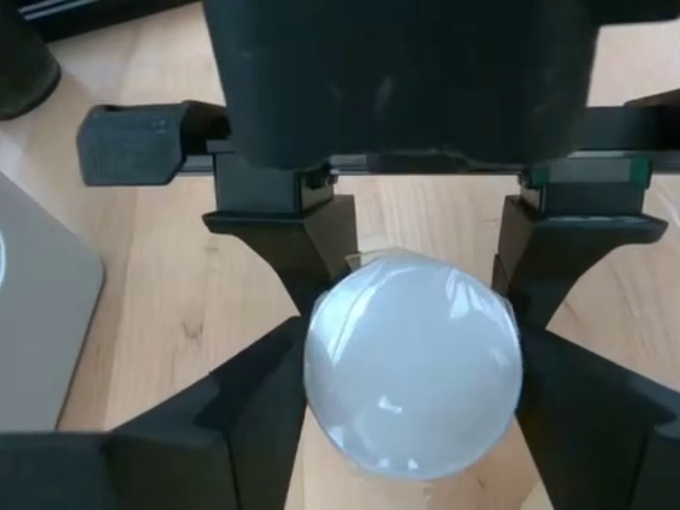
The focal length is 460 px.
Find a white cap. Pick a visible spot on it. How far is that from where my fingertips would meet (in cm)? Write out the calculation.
Where the fingertips would meet: pixel (409, 339), depth ~ 11.0 cm
White cap: pixel (414, 370), depth ~ 9.3 cm
Forward = object depth - fingertip depth = 9.3 - 11.0 = -1.7 cm
Right of the fingertips ~ 0.0 cm
Down from the fingertips ~ 0.3 cm
Total distance = sqrt(forward**2 + right**2 + down**2) = sqrt((-1.7)**2 + 0.0**2 + 0.3**2) = 1.7 cm
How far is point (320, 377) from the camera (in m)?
0.095
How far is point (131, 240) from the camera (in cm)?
25.3
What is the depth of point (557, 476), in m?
0.082
